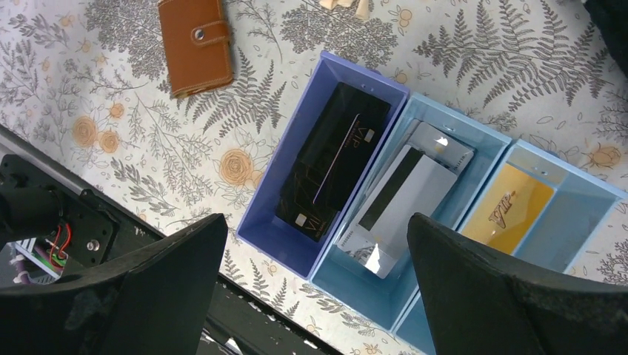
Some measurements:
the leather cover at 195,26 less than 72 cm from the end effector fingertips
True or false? True
